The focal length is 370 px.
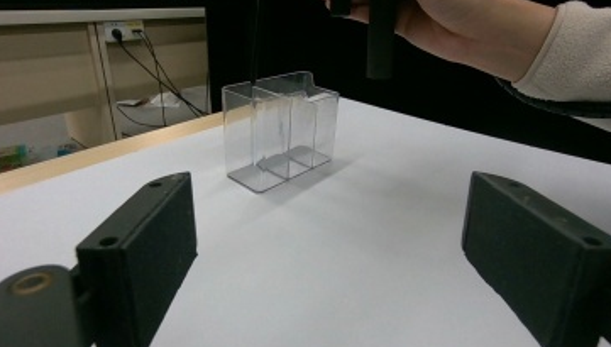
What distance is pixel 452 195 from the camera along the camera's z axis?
0.414 m

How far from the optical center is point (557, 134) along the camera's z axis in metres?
0.798

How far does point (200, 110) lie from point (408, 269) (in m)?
1.598

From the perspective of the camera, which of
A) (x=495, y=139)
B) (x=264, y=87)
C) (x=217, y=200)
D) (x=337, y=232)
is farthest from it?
(x=495, y=139)

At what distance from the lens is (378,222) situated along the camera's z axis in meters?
0.357

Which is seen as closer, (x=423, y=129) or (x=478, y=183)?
(x=478, y=183)

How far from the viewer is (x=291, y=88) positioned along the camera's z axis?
1.447ft

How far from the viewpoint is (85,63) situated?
1.419 meters

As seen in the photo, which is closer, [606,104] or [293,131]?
[606,104]

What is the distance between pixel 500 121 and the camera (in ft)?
2.832

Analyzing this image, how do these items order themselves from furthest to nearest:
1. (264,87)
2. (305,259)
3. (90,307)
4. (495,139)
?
(495,139) → (264,87) → (305,259) → (90,307)

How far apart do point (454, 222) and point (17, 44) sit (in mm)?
1533

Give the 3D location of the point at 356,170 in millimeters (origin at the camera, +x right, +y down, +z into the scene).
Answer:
(62, -4, 453)

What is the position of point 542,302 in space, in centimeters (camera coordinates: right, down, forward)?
(5.0, 2.7, 7.7)

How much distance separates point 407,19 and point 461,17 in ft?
0.202

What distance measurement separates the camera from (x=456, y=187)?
0.434 meters

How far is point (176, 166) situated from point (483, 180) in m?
0.386

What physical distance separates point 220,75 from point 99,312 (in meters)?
1.469

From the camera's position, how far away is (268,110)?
34.8cm

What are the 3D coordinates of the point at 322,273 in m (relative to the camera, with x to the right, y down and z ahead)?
(0.013, 0.078, 0.289)

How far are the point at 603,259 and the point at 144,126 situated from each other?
1886mm

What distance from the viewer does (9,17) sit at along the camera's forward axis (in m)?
1.157

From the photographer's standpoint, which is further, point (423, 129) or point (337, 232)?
point (423, 129)
